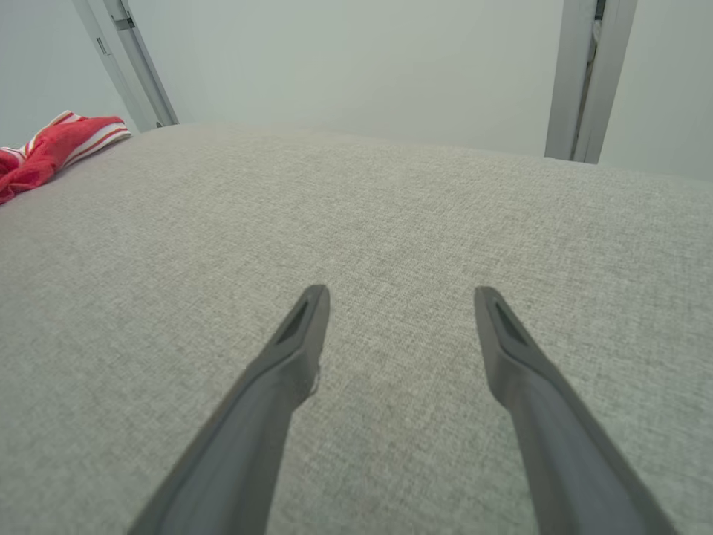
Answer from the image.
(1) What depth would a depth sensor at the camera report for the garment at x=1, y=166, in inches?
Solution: About 14.3 inches.
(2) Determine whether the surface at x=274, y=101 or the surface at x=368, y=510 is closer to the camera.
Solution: The surface at x=368, y=510.
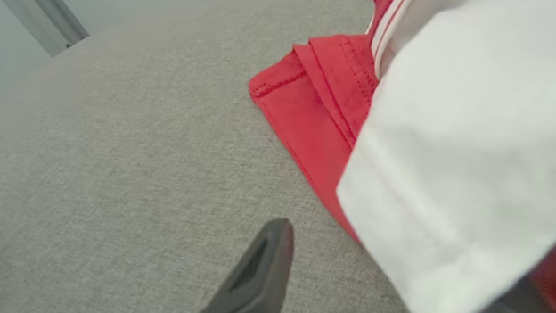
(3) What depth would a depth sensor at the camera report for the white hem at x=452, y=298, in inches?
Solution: About 3.0 inches.
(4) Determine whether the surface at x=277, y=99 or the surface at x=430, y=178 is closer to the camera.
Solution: The surface at x=430, y=178.
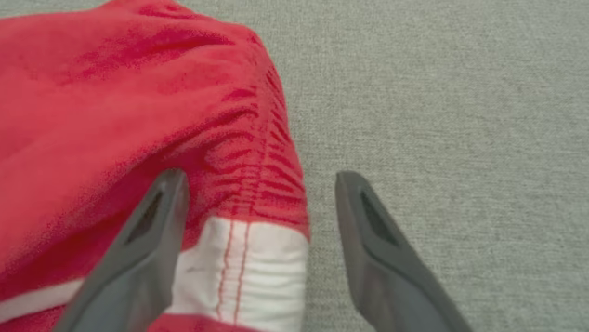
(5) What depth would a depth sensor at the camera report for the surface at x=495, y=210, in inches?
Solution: About 6.8 inches.
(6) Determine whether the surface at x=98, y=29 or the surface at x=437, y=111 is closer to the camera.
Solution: The surface at x=98, y=29.
